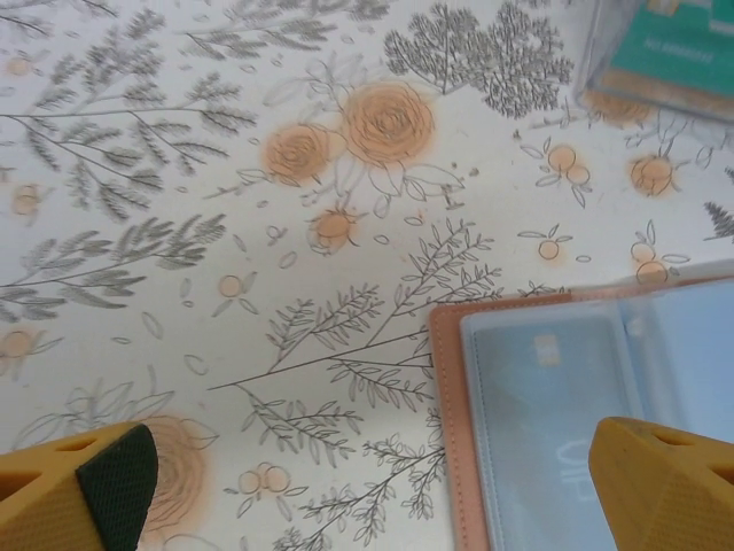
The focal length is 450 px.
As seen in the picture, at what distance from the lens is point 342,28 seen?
0.21 meters

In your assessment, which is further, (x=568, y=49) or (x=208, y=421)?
(x=568, y=49)

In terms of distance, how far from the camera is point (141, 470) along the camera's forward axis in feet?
0.30

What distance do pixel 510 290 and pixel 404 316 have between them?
0.04 metres

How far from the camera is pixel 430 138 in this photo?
0.20 metres

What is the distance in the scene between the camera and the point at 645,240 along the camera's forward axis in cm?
18.8

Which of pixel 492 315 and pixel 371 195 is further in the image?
pixel 371 195

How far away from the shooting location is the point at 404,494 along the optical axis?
0.17 m

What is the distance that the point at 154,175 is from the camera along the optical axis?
0.647 feet

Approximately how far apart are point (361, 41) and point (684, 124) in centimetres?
15.0

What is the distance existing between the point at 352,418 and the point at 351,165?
0.10 metres

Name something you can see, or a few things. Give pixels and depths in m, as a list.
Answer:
- pocket (551, 390): 0.166 m

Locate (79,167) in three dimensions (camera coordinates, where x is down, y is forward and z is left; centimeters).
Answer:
(-4.8, 19.8, 12.5)

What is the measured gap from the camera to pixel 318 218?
0.19 meters

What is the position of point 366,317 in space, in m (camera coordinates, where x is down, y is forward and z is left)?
(0.017, 0.183, -0.002)

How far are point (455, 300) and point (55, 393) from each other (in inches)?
6.49

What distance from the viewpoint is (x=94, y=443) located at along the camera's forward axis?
81mm

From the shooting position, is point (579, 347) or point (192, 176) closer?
point (579, 347)
